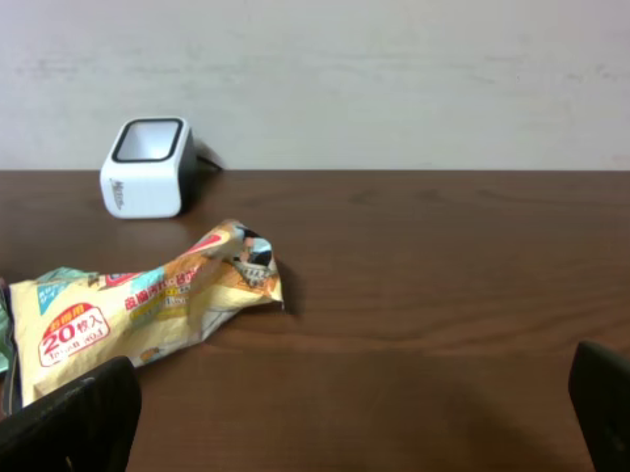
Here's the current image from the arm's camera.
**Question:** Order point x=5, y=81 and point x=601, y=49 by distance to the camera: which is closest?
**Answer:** Closer: point x=601, y=49

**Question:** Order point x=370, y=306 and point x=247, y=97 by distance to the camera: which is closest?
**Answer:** Closer: point x=370, y=306

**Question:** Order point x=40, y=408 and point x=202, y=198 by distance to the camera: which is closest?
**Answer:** Closer: point x=40, y=408

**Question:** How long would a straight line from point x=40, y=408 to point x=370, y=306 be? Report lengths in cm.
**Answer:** Somewhere around 30.6cm.

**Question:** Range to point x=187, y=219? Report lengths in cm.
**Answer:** Roughly 51.2cm.

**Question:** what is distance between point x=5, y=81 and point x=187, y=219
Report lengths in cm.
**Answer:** Looks like 34.2cm.

